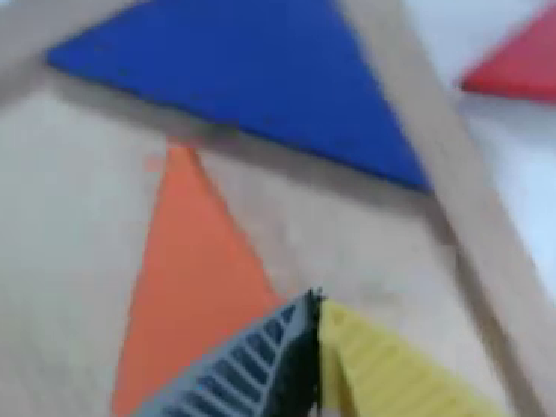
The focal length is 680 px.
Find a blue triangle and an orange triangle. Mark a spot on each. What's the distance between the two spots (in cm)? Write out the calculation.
Blue triangle: pixel (247, 52), depth ≈ 11.3 cm
Orange triangle: pixel (188, 281), depth ≈ 11.9 cm
Difference in the image plane ≈ 4.0 cm
Depth difference = 11.9 − 11.3 = 0.6 cm
Total distance = √(difference in the image plane² + depth difference²) = √(4.0² + 0.6²) = 4.0 cm
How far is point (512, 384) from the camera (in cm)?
12.2
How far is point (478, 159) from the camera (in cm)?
11.3
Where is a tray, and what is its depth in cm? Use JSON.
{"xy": [482, 213], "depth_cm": 11.4}
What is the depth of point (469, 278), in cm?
11.9
